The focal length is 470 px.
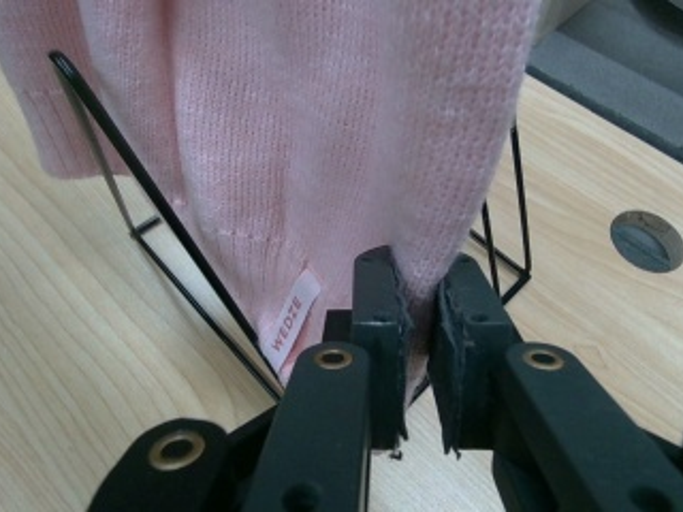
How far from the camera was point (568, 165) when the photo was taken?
12.87 inches

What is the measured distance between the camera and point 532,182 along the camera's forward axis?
319 mm

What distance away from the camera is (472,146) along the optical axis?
0.07 meters

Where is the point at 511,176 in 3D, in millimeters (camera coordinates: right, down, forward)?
(121, -57, 322)

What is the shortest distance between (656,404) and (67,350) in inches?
12.60

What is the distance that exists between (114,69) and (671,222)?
1.095ft

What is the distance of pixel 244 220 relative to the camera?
16.6 cm

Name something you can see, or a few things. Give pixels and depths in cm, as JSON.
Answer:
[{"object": "round grey cap", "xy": [645, 242], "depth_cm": 29.7}]

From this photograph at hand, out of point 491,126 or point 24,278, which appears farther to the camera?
point 24,278

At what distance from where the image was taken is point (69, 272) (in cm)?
28.3

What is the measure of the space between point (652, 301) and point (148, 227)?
1.036 ft

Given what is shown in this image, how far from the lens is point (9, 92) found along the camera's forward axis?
362mm

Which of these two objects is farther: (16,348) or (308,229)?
(16,348)

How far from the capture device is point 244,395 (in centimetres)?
24.5

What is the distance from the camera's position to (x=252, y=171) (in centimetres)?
15.7

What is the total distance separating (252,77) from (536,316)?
21.1 centimetres

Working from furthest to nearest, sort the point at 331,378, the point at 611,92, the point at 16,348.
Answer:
the point at 611,92 → the point at 16,348 → the point at 331,378

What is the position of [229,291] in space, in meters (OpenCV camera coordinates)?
(-0.043, 0.014, 0.182)
